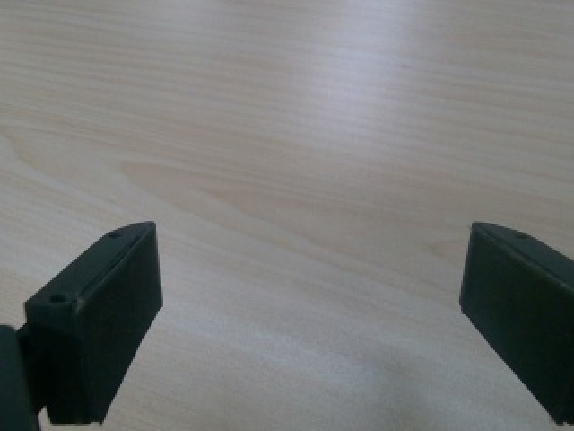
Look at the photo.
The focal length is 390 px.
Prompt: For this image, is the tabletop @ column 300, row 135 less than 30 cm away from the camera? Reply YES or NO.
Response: YES

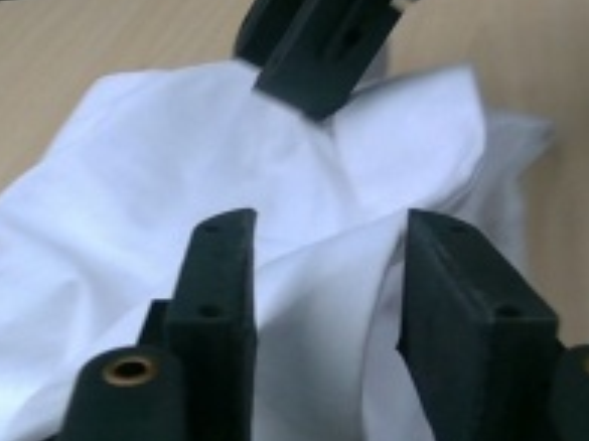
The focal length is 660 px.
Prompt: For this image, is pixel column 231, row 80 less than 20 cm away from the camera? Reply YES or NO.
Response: NO

